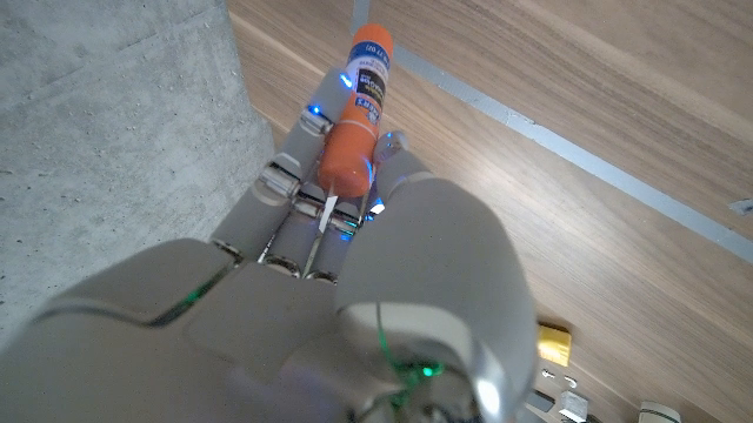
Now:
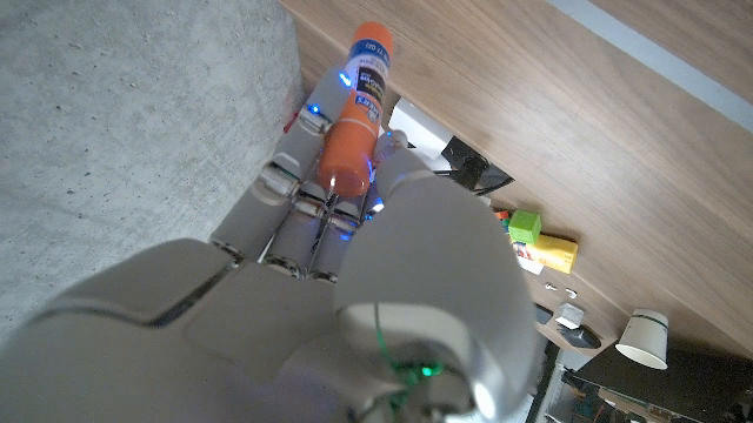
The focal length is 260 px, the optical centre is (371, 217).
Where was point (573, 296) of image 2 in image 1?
[573, 385]
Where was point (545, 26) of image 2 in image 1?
[511, 147]
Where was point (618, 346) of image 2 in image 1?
out of view
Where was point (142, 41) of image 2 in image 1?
[95, 157]
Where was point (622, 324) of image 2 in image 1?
[632, 417]
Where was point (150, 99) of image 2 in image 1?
[98, 210]
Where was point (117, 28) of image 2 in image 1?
[63, 149]
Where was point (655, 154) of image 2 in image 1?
[638, 262]
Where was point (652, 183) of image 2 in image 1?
[639, 288]
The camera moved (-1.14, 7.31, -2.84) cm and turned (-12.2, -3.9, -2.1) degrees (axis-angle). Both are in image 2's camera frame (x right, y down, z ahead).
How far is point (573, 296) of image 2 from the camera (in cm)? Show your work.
Match in image 1: (573, 385)
Lens distortion: small, but non-square pixels can throw off triangulation
Depth ~ 80.0 cm
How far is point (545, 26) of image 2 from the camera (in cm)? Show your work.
Match in image 1: (511, 147)
Lens distortion: small, but non-square pixels can throw off triangulation
Depth ~ 30.6 cm
